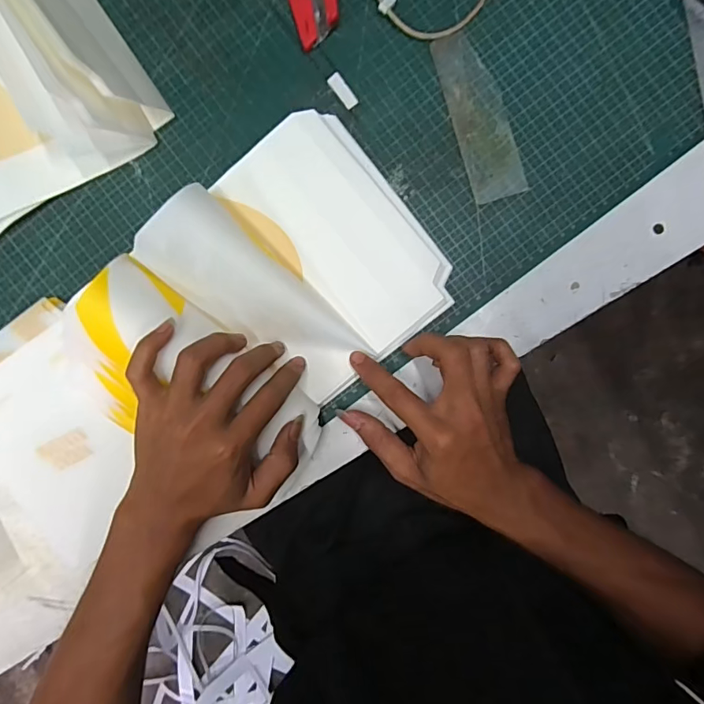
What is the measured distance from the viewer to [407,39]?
34.8 centimetres

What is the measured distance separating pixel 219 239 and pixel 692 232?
0.357 meters

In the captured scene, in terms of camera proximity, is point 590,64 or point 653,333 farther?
point 653,333

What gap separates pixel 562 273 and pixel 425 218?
115 millimetres

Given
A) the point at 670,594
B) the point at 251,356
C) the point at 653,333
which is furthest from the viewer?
the point at 653,333

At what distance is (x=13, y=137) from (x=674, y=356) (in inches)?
47.67

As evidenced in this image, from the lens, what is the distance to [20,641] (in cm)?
38.3

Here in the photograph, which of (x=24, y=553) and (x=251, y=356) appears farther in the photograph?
(x=24, y=553)

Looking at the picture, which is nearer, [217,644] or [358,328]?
[358,328]

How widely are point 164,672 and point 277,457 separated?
42.81 inches

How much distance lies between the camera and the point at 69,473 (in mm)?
355

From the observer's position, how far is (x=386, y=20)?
1.138ft

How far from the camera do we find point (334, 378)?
352 mm

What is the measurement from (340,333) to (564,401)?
0.866m

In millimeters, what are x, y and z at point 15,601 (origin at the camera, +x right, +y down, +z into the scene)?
(-273, 202, 379)

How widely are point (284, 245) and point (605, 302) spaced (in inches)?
9.81

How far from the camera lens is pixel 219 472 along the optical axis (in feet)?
0.980

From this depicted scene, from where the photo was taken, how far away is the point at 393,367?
1.187ft

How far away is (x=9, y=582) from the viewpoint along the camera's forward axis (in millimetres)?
375

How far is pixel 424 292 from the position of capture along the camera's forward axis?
0.349 m

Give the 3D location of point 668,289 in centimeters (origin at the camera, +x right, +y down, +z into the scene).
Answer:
(69.6, -13.7, 102.3)

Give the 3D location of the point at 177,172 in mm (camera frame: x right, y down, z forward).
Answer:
(-133, -137, 355)

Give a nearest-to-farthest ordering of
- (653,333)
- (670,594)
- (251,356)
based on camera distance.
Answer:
(251,356) < (670,594) < (653,333)
